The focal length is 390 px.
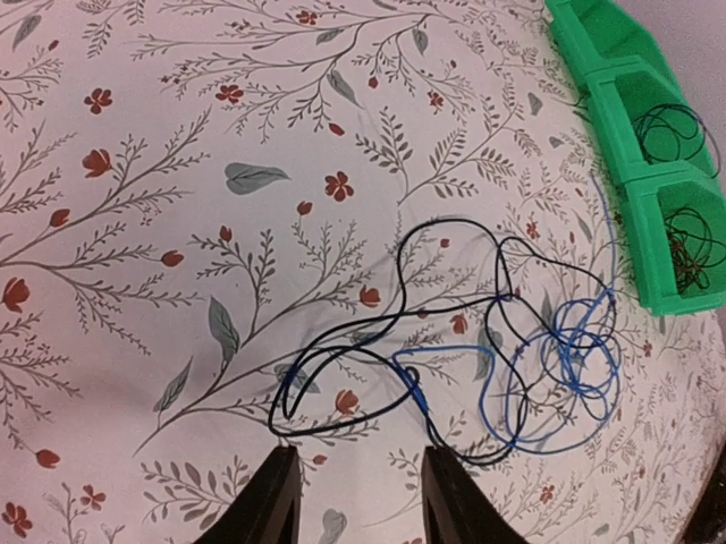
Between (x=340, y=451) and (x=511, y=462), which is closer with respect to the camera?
(x=340, y=451)

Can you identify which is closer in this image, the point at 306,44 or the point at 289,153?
the point at 289,153

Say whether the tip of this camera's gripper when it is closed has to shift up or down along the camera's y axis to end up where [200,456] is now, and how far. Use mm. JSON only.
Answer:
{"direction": "down", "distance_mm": 30}

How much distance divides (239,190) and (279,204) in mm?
21

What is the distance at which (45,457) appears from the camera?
116 millimetres

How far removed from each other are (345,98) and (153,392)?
190 mm

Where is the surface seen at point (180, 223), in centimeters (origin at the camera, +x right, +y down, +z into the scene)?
(-8.3, -2.0, 16.6)

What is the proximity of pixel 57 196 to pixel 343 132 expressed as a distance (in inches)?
6.18

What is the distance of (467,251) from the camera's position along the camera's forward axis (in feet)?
0.736

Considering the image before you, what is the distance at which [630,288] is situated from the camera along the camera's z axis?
29.1 centimetres

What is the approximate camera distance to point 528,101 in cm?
29.4

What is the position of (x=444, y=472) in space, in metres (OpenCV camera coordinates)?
(0.019, 0.047, 0.080)

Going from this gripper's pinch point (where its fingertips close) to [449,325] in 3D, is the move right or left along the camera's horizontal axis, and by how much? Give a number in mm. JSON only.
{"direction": "right", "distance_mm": 49}

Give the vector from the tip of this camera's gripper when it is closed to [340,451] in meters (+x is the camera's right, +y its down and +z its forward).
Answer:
(-0.009, 0.035, 0.074)

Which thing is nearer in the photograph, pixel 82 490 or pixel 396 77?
pixel 82 490

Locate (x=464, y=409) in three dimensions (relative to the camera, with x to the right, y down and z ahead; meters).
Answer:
(0.057, 0.078, 0.198)

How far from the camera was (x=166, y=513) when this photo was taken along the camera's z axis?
13.1 cm

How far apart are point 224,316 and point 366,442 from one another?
0.090m

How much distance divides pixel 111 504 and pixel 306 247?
15.4 cm

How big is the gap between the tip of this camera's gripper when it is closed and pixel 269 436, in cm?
8.0

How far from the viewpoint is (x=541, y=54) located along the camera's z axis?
334 mm

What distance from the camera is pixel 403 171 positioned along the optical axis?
0.220m

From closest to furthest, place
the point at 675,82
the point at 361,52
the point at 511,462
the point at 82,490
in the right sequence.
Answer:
the point at 82,490 < the point at 511,462 < the point at 361,52 < the point at 675,82

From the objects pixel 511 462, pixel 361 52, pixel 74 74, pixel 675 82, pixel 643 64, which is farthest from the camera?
pixel 675 82

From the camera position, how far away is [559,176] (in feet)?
0.929

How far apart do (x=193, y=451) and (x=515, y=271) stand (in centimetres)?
21.0

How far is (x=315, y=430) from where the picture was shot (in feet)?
0.546
